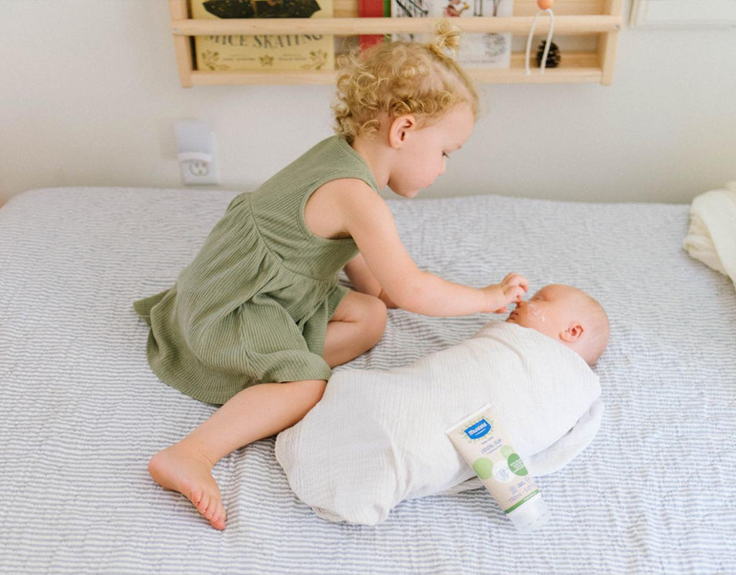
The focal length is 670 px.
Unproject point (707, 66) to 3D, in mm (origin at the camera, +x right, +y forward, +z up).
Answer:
(752, 1478, 490)

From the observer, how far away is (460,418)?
903 millimetres

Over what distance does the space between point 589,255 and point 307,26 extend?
74 centimetres

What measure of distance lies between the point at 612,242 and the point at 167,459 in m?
0.99

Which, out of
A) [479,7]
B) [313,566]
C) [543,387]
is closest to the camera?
[313,566]

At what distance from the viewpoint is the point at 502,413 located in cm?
92

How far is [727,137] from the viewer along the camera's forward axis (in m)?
1.55

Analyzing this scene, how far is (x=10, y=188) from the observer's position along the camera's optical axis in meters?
1.72

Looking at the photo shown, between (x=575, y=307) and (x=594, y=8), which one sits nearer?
(x=575, y=307)

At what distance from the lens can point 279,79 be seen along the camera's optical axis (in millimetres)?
1429

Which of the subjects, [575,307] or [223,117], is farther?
[223,117]

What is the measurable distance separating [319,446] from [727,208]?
1020mm

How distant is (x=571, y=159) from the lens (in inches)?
63.3

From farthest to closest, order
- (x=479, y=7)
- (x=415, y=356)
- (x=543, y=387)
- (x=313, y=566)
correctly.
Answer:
1. (x=479, y=7)
2. (x=415, y=356)
3. (x=543, y=387)
4. (x=313, y=566)

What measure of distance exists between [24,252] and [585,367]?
108cm

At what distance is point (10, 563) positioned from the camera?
79 centimetres

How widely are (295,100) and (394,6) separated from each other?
0.32m

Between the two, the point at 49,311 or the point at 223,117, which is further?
the point at 223,117

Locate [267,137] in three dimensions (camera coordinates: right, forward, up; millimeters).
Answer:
(-245, 1619, 364)

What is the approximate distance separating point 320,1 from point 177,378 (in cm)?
84

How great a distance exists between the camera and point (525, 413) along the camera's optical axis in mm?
931

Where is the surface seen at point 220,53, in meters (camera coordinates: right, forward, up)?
(-0.32, 1.46, 0.51)

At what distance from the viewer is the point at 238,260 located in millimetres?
1064
